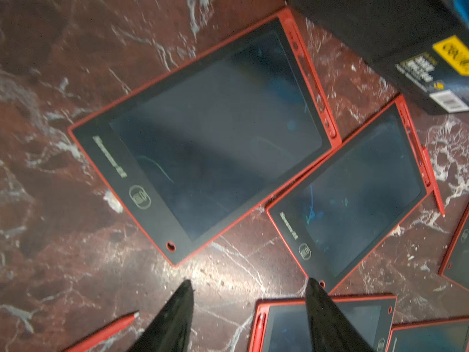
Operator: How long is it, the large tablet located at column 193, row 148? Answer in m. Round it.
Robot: 0.23 meters.
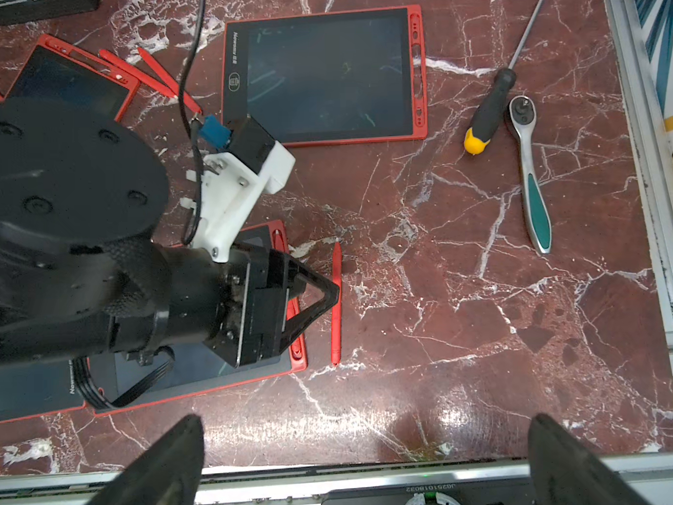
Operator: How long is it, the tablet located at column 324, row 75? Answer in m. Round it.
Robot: 0.22 meters.
